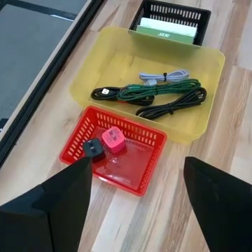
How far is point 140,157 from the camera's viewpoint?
0.425 metres

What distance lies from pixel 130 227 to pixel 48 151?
208 millimetres

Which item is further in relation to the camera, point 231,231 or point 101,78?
point 101,78

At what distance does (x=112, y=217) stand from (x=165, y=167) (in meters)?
0.129

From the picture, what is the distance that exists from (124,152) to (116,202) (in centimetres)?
9.1

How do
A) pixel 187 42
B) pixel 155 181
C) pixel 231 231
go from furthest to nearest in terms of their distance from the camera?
1. pixel 187 42
2. pixel 155 181
3. pixel 231 231

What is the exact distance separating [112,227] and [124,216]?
0.086 ft

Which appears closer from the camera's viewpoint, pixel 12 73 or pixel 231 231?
pixel 231 231

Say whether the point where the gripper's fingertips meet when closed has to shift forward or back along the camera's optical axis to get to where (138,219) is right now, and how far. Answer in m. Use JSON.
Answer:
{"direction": "forward", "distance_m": 0.275}

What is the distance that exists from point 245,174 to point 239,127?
3.60 inches

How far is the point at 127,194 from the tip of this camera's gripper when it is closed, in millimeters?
310

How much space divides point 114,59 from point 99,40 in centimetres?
6.4

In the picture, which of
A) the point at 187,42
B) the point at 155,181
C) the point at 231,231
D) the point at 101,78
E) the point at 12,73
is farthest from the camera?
the point at 12,73

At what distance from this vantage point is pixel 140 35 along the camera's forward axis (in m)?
0.480

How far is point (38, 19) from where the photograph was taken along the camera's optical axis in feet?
5.746

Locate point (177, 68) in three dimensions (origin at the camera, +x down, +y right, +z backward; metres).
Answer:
(-0.128, 0.114, -0.507)

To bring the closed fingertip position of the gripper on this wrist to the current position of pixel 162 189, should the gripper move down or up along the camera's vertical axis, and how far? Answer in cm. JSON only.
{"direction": "down", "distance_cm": 9.2}

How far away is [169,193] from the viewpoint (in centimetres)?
40.0

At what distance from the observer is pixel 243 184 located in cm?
7.7

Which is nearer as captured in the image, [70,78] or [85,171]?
[85,171]

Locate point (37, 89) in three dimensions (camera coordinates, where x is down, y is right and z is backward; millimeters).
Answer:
(-80, -193, -488)

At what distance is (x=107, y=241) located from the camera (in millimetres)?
372

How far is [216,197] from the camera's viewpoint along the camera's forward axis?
0.259 ft

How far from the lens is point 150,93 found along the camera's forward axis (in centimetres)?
45.6

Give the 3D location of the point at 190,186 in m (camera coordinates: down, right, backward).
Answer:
(0.027, 0.028, -0.100)

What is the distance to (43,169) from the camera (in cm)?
42.5

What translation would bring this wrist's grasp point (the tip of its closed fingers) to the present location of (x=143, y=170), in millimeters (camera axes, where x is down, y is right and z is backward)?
(61, 24, -305)
